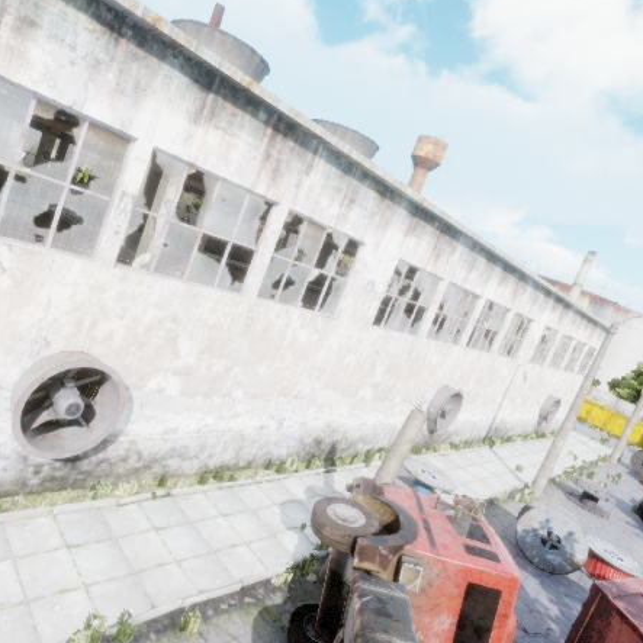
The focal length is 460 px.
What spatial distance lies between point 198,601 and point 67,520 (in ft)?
10.7

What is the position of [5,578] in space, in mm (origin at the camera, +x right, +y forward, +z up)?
(-5524, 7813, -4446)

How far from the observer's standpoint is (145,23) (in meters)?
7.70

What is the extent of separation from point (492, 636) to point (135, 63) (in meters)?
12.1

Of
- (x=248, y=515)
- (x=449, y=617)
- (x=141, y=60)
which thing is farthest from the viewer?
(x=248, y=515)

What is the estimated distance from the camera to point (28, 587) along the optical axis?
7.88 metres

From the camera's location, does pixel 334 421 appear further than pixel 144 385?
Yes

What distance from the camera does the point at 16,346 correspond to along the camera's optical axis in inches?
333

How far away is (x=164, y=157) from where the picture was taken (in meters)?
12.7

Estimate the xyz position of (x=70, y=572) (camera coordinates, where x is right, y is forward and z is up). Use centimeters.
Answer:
(-473, 853, -467)

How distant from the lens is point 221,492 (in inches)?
515

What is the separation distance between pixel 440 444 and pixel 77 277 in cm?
2133

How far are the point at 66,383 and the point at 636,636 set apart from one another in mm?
11431

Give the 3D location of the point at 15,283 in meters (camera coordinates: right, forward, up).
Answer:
(-5.68, 8.02, 0.71)

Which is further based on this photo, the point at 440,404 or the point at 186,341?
the point at 440,404

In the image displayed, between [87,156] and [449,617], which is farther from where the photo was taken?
[87,156]

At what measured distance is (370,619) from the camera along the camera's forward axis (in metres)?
6.45

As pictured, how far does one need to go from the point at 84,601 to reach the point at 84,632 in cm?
73

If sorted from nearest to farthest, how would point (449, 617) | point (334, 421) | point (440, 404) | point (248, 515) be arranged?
point (449, 617)
point (248, 515)
point (334, 421)
point (440, 404)

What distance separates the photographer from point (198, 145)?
31.4ft

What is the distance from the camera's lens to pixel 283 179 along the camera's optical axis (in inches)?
456

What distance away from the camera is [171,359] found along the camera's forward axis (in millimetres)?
11196

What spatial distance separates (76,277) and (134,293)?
51.9 inches
